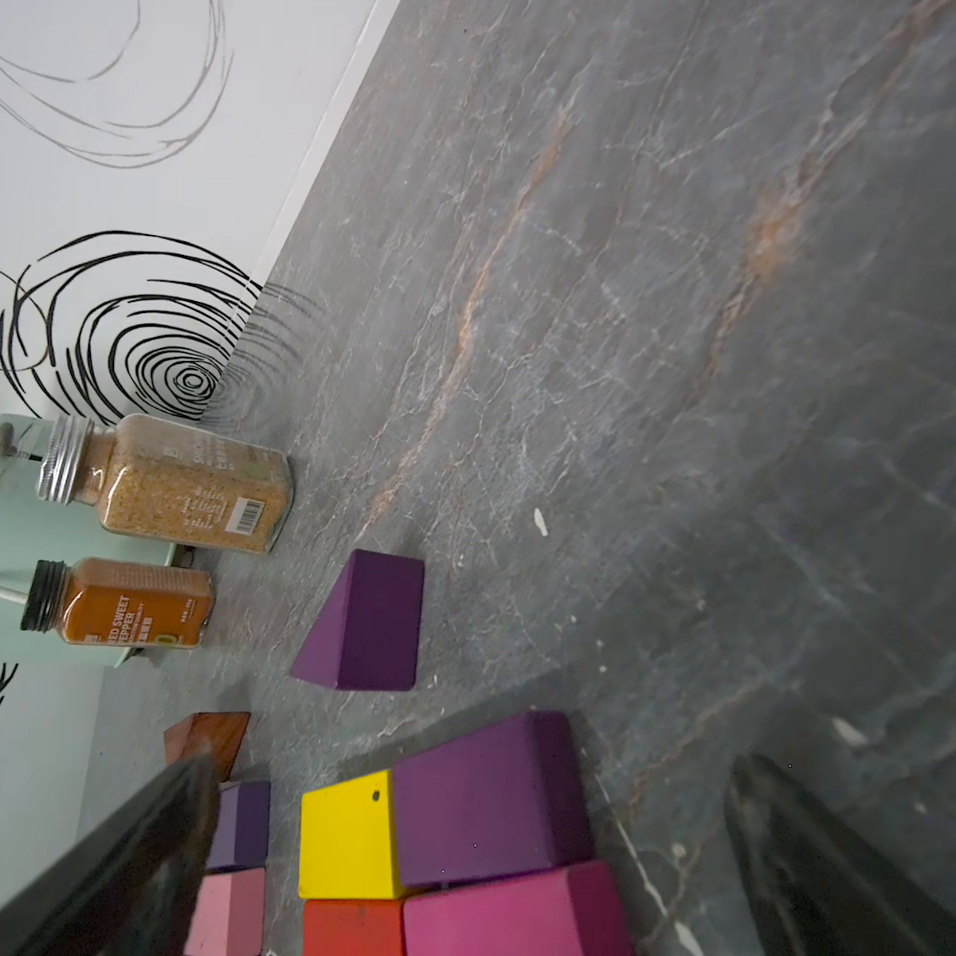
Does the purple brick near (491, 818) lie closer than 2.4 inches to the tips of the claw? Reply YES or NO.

YES

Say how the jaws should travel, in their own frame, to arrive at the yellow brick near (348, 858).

left: 1.6 inches, down: 3.4 inches, forward: 1.4 inches

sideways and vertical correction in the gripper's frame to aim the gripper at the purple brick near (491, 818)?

right: 0.1 inches, down: 1.4 inches

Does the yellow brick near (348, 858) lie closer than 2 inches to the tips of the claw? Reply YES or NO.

NO

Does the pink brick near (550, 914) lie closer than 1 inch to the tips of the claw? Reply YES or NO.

NO

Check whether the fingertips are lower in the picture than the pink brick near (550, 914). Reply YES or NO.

NO

